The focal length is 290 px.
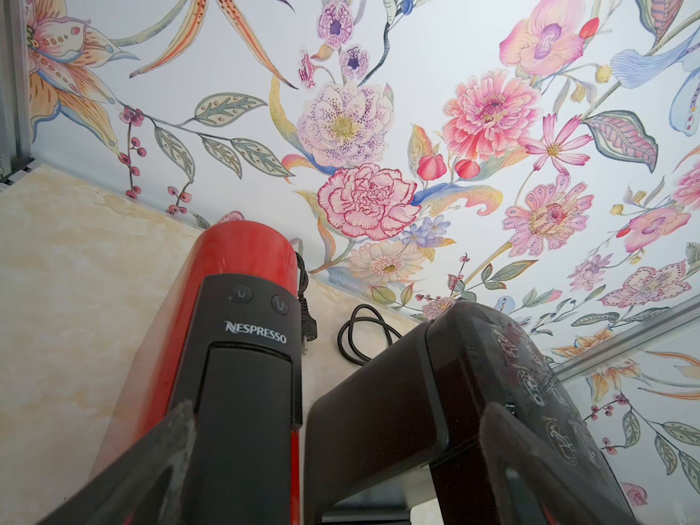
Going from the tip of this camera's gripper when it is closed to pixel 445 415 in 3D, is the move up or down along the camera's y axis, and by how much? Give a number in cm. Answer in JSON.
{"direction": "down", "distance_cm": 5.4}

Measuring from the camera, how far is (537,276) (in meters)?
0.598

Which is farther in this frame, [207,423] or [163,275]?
[163,275]

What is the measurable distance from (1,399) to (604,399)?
1083 mm

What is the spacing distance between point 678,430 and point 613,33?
764mm

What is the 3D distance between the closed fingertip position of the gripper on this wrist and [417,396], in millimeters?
158

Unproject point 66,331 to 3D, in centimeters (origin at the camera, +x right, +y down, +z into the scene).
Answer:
(-26.5, 6.0, 26.6)

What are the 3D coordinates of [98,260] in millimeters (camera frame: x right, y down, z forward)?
(-284, -2, 320)

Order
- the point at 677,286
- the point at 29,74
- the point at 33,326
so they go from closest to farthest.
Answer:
the point at 33,326, the point at 29,74, the point at 677,286

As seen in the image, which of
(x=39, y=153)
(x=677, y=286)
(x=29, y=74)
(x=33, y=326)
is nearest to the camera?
(x=33, y=326)

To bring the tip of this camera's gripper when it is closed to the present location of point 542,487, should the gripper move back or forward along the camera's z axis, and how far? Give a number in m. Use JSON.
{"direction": "back", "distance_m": 0.023}

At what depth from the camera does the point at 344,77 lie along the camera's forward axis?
1.119 ft

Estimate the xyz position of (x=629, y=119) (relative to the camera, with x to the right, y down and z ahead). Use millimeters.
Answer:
(375, -180, 405)

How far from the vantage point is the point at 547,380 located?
224 mm

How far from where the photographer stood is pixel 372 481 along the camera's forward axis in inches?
9.72

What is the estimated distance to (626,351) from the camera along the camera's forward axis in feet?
2.496

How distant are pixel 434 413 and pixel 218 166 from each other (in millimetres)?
379

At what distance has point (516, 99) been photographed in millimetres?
375

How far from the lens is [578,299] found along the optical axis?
661mm

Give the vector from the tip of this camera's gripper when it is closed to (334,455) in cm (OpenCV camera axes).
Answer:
(-1.2, 13.1, 20.1)

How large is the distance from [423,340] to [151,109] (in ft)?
1.300

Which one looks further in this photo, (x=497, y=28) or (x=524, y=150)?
(x=524, y=150)

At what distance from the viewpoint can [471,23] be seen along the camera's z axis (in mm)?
319

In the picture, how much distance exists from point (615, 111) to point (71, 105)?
0.685m

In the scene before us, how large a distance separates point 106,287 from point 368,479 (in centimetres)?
31.9

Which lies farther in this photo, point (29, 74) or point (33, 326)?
point (29, 74)

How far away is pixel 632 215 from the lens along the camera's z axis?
513 mm
